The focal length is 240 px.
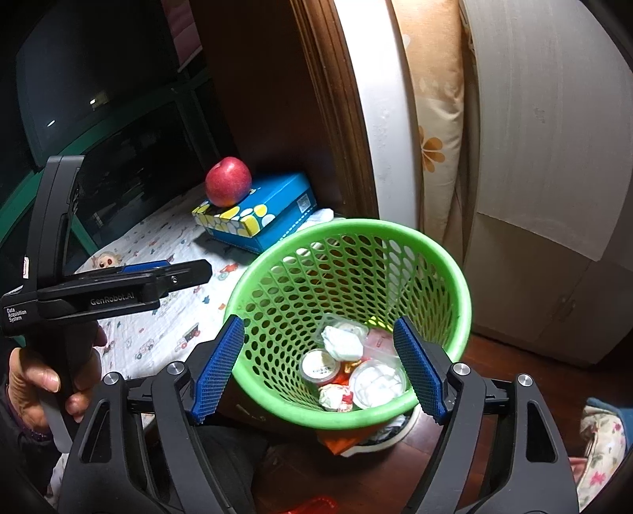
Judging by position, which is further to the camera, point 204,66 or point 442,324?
point 204,66

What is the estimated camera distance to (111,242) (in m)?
0.69

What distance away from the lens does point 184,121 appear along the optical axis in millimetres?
771

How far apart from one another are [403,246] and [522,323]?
62.0cm

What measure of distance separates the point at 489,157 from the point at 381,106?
251 millimetres

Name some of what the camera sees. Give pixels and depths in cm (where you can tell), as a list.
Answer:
- blue tissue box [260, 213]: 37.2 cm
- green mesh basket [347, 227]
- small doll [105, 260]
- red apple [229, 179]: 37.9 cm

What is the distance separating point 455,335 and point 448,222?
25.91 inches

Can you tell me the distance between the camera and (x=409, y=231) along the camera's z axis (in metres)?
0.30

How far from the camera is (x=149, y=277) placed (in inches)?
4.42

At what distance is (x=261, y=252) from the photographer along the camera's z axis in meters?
0.41

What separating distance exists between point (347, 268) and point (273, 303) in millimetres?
129

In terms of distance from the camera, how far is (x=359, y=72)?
13.95 inches

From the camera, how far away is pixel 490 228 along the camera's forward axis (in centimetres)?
47.3

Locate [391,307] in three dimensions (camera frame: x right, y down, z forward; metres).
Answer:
(0.124, 0.089, 0.397)

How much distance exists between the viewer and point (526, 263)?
438 millimetres

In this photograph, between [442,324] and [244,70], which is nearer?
[442,324]

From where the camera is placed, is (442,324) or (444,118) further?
(444,118)

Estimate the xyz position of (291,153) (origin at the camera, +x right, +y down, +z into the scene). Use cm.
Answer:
(-5.1, -19.1, 42.8)
